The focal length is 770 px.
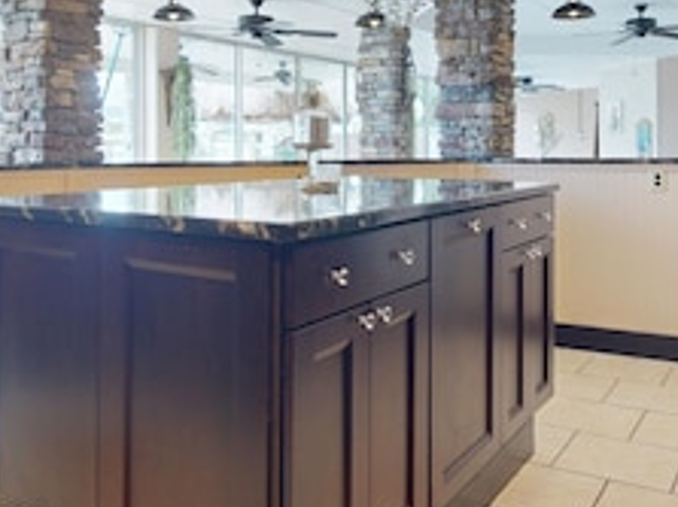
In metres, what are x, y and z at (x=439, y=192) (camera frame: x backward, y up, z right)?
(-2.16, 0.18, 0.29)

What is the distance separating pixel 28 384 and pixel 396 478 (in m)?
0.86

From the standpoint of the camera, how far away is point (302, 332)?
1.48m

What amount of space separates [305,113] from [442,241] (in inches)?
24.4

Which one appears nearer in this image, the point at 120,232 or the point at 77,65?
the point at 120,232

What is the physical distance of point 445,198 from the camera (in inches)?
78.6

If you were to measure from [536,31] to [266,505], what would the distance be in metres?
7.46

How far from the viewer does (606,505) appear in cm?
248

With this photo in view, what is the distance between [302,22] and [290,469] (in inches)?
257

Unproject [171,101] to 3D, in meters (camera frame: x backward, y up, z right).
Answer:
(-8.05, 1.64, -1.74)

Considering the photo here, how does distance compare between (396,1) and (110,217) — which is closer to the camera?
(110,217)

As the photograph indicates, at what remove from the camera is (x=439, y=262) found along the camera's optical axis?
198 cm

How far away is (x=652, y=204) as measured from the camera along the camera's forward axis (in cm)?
395

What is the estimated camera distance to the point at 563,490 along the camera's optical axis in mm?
2593

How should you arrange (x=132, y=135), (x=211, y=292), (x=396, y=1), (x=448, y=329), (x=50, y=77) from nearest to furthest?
1. (x=211, y=292)
2. (x=448, y=329)
3. (x=396, y=1)
4. (x=50, y=77)
5. (x=132, y=135)

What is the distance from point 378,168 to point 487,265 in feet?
7.41

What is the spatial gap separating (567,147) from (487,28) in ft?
32.3

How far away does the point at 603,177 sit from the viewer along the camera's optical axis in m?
4.06

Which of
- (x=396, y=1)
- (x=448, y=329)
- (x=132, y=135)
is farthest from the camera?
(x=132, y=135)

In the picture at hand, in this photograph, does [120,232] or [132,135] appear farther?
[132,135]

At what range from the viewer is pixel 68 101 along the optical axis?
4.09 m

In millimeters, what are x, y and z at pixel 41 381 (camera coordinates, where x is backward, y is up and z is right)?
(-1802, -267, -654)

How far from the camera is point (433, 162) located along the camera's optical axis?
4.43 m
